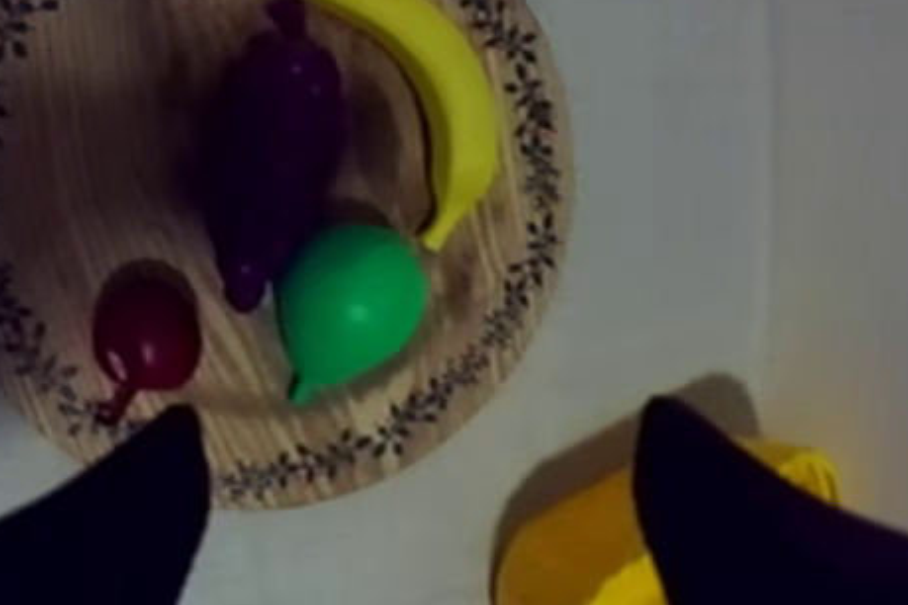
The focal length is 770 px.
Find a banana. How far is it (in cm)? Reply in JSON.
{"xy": [410, 66], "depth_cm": 33.7}
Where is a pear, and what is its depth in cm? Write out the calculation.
Location: (347, 303)
Edges: (340, 225), (364, 375)
Size in the image = sqrt((364 - 340)^2 + (375 - 225)^2) = 152 px
Actual size: about 6.4 cm
Depth = focal length * actual size / size in the image = 770 * 6.4 / 152 = 32.4 cm
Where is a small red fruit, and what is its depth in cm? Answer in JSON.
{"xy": [149, 329], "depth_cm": 27.9}
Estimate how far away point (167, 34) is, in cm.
30.8
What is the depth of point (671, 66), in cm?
43.6
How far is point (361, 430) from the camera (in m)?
0.364
